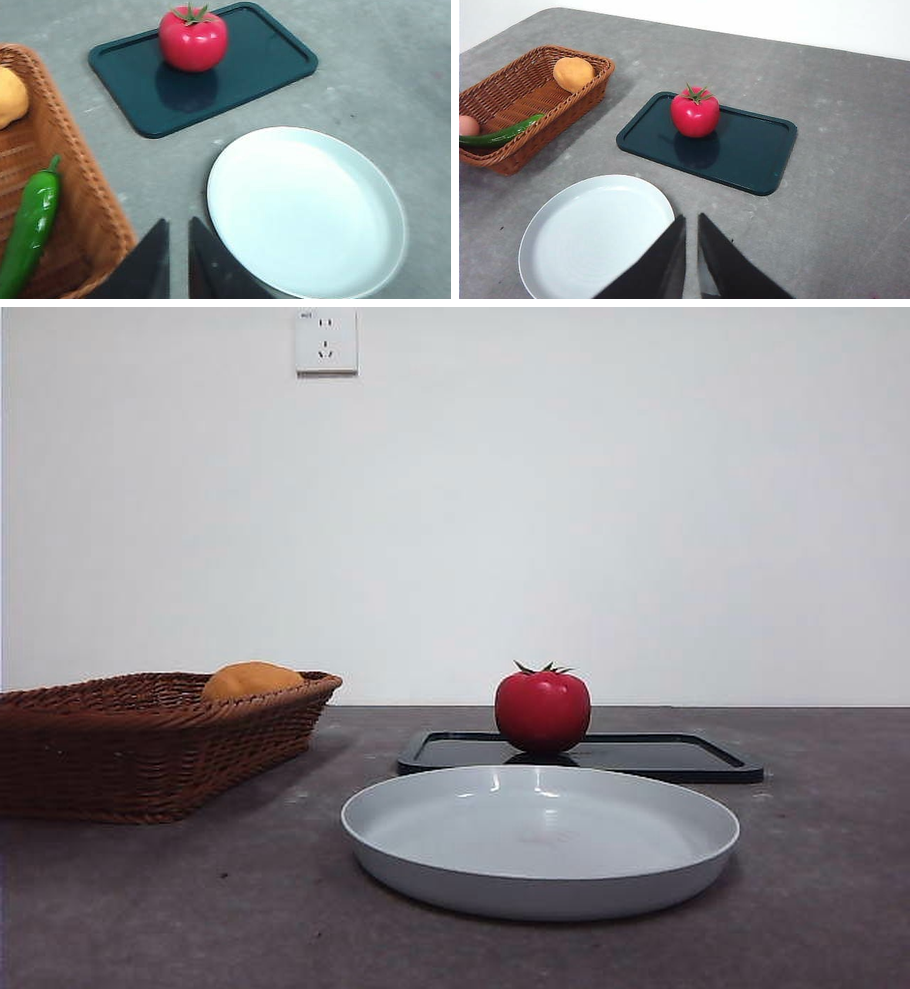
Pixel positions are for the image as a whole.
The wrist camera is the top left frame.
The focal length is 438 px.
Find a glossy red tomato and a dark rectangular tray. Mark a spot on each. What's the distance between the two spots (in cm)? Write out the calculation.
Glossy red tomato: at (192, 40), depth ≈ 50.3 cm
Dark rectangular tray: at (269, 58), depth ≈ 57.8 cm
Gap across the image ≈ 10.4 cm
Depth gap = 57.8 - 50.3 = 7.5 cm
Straight-line distance = √(gap across the image² + depth gap²) = √(10.4² + 7.5²) = 12.8 cm
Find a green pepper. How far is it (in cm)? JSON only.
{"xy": [22, 247], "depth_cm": 35.0}
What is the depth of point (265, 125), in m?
0.506
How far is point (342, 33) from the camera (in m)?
0.632
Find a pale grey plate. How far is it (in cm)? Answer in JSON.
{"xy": [306, 212], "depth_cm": 43.1}
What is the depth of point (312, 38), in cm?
62.2
